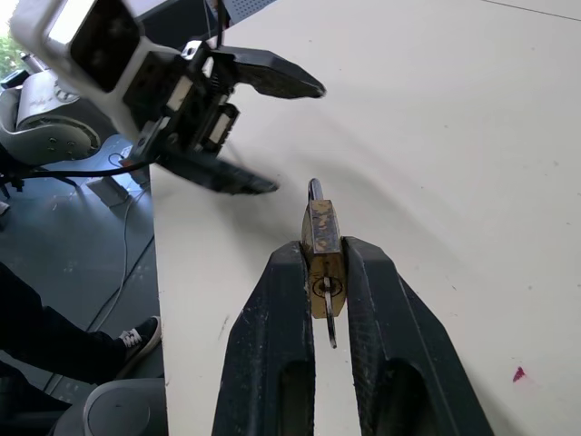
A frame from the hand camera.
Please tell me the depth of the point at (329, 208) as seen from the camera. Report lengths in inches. The scene depth at the point at (329, 208) is 4.2 in.
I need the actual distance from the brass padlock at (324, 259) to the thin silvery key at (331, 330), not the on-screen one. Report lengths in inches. The straight-line distance between the brass padlock at (324, 259) and the thin silvery key at (331, 330) is 0.9 in.
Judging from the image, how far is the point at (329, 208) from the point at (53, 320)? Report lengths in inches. From the point at (329, 208) to the point at (53, 320) it is 40.2 in.
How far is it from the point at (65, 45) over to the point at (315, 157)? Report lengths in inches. A string stretched from the point at (65, 45) to the point at (315, 157) would measure 7.4 in.
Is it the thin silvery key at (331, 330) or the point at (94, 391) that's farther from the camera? Of the thin silvery key at (331, 330) and the point at (94, 391), the more distant from the viewpoint is the point at (94, 391).
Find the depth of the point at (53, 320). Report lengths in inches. The scene depth at the point at (53, 320) is 35.0 in.
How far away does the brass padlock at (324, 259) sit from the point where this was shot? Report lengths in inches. The image puts the brass padlock at (324, 259) at a depth of 3.5 in.
